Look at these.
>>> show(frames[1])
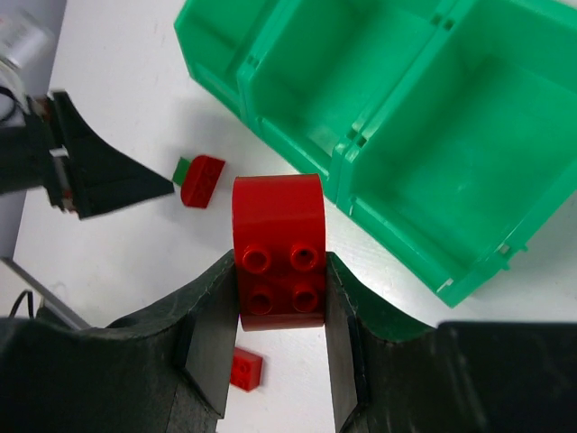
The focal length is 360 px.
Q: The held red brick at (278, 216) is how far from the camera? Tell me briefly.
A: Depth: 0.126 m.
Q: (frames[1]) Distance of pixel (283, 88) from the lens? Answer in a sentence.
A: The camera is 0.323 m from pixel (283, 88).
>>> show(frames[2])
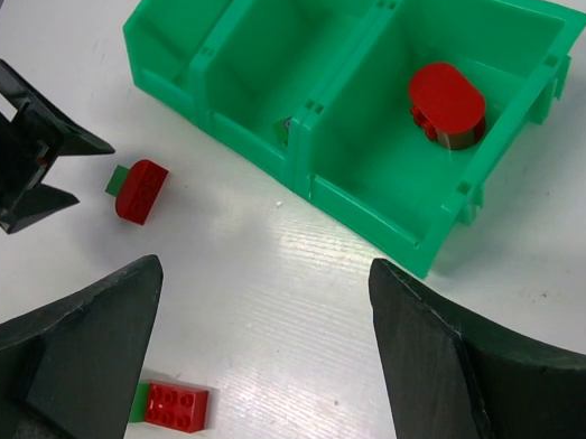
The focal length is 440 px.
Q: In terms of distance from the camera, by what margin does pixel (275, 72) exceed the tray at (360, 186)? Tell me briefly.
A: By about 0.055 m.
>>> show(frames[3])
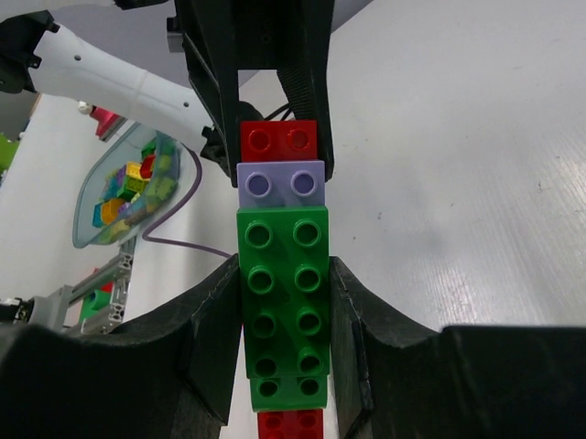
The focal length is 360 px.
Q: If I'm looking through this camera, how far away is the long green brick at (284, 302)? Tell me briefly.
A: Approximately 0.130 m.
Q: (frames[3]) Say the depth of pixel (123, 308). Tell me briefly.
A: 0.764 m, roughly.
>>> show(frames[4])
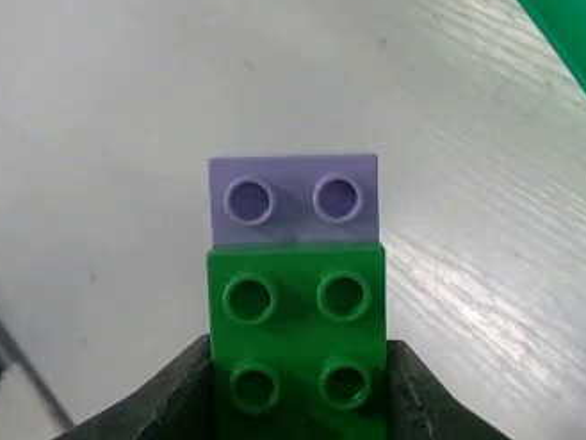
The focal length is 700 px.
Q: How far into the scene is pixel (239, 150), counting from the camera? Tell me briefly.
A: Roughly 0.348 m from the viewpoint.
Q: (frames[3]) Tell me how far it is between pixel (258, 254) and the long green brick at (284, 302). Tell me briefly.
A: Around 0.020 m, point to point.
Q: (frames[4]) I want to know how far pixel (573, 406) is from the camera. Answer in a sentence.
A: It's roughly 0.238 m from the lens.
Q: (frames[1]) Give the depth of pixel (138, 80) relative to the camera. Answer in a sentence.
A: I'd say 0.501 m.
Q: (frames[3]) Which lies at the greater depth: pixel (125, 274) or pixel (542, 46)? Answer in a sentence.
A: Pixel (125, 274) is further.
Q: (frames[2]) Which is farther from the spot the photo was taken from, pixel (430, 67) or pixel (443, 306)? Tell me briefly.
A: Pixel (430, 67), I'd say.
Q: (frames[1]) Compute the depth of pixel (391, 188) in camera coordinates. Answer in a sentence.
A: I'd say 0.303 m.
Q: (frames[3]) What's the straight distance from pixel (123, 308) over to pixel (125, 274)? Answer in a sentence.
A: They're about 0.077 m apart.
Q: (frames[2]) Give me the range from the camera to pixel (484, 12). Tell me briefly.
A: Depth: 0.284 m.
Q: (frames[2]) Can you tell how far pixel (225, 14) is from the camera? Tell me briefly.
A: Roughly 0.362 m.
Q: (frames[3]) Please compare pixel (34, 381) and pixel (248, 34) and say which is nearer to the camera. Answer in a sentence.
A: It looks like pixel (34, 381) is nearer.
